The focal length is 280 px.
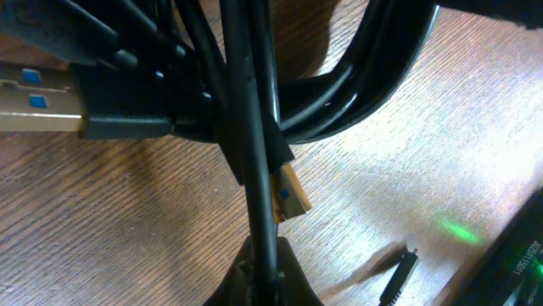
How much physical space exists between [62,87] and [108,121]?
1.2 centimetres

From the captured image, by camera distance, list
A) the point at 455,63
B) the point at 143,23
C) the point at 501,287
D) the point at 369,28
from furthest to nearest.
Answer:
the point at 501,287 > the point at 455,63 > the point at 369,28 > the point at 143,23

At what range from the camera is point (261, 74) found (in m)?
0.074

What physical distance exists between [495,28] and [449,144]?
0.261ft

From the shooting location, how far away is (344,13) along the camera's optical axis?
0.118 m

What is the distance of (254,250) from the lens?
0.230ft

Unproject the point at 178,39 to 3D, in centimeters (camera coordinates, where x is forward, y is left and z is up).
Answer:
(8.3, 2.8, 3.5)

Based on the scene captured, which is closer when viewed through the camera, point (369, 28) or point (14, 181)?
point (14, 181)

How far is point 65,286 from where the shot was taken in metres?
0.092

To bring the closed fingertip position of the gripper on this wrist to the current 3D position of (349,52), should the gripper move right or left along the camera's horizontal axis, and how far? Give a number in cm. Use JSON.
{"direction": "right", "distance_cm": 3.0}

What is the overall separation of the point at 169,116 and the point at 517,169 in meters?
0.320

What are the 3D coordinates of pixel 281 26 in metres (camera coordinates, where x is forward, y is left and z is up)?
(0.105, -0.003, 0.048)

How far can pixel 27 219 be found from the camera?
8.2cm

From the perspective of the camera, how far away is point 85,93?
6.5 cm

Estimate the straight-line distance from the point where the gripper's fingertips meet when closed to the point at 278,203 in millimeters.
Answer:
24

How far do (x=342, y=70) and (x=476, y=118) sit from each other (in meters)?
0.152

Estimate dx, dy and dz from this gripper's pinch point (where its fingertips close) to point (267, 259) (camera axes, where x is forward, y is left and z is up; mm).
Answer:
(-26, 0, 7)

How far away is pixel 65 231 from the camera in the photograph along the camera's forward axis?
88 millimetres

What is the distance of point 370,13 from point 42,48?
103 millimetres

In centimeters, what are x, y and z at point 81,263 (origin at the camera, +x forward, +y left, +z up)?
(9.3, 6.5, -3.8)

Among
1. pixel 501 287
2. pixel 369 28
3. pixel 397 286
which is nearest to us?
pixel 369 28

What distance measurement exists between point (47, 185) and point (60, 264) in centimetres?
2.8

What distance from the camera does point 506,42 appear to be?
189 millimetres

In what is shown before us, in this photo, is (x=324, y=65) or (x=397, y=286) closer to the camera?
(x=324, y=65)

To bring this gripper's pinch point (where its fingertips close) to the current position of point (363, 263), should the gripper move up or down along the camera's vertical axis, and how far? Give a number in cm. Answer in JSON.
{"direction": "down", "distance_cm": 3.7}

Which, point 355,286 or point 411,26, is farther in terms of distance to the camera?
point 355,286

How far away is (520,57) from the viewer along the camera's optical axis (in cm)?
20.4
